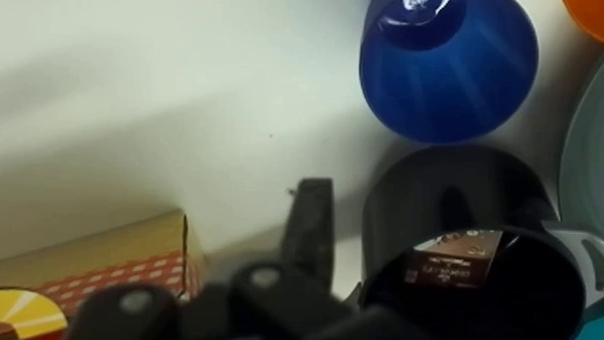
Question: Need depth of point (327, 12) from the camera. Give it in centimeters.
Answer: 37.9 cm

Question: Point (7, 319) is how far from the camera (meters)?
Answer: 0.341 m

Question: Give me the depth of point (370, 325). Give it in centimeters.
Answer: 9.7 cm

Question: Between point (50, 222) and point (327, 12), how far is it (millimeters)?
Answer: 202 mm

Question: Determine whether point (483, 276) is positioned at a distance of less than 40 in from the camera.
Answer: yes

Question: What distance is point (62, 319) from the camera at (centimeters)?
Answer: 34.6 cm

